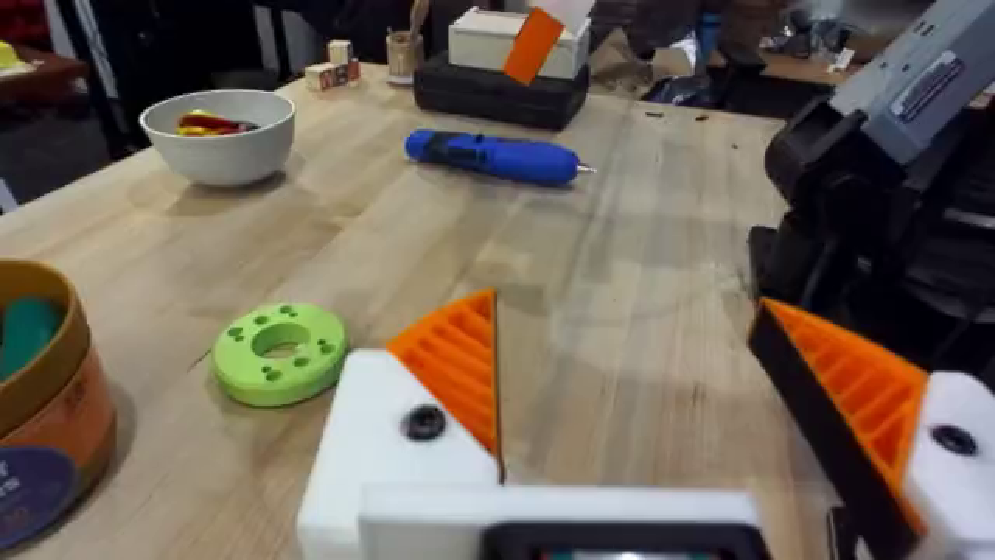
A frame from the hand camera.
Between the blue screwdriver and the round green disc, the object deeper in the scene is the blue screwdriver.
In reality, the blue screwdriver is 0.041 m wide.
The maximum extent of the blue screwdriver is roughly 0.226 m.
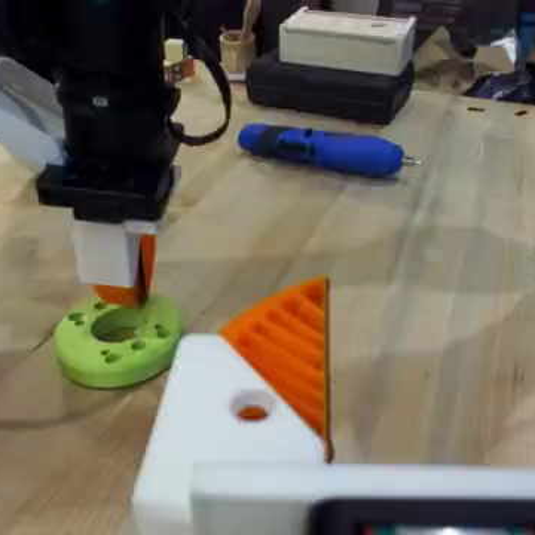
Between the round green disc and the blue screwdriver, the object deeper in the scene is the blue screwdriver.
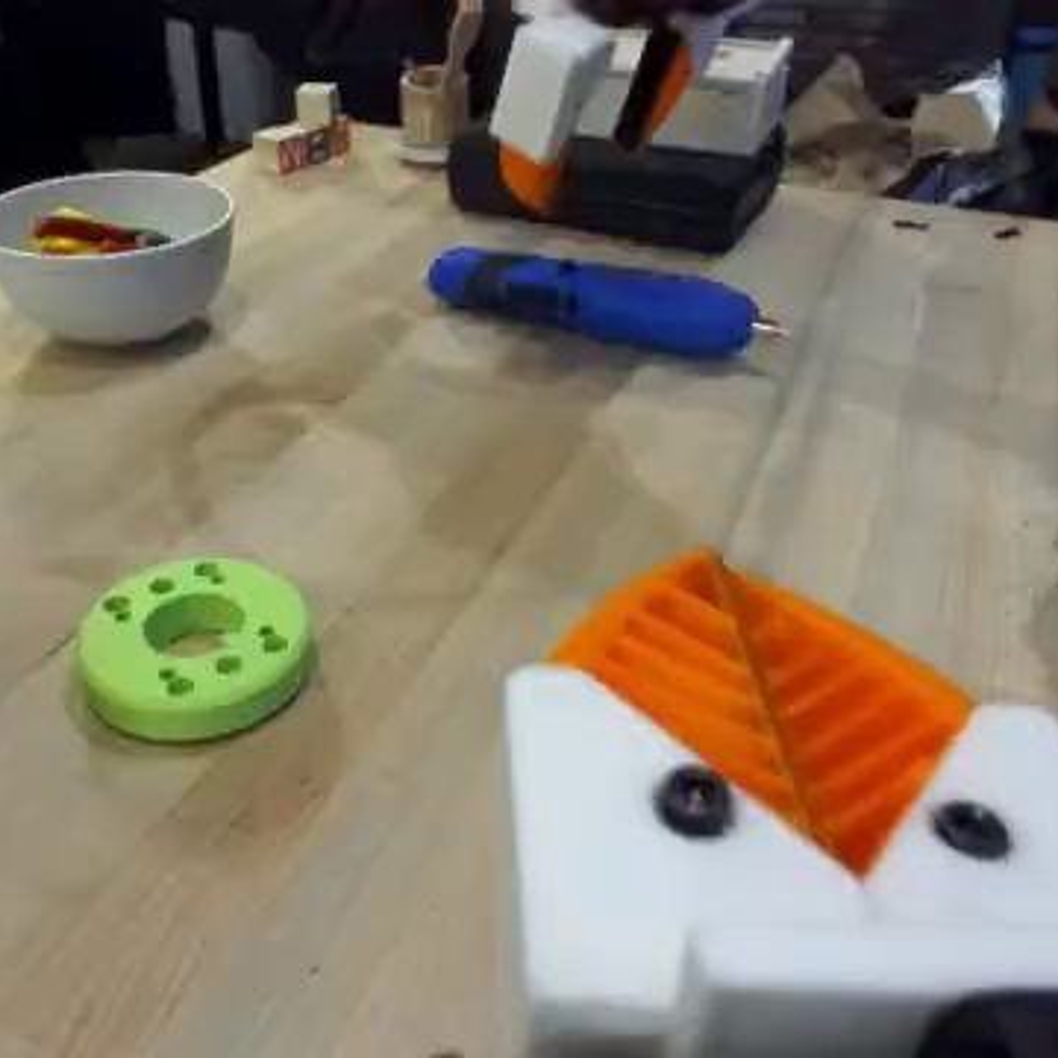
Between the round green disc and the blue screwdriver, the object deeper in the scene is the blue screwdriver.
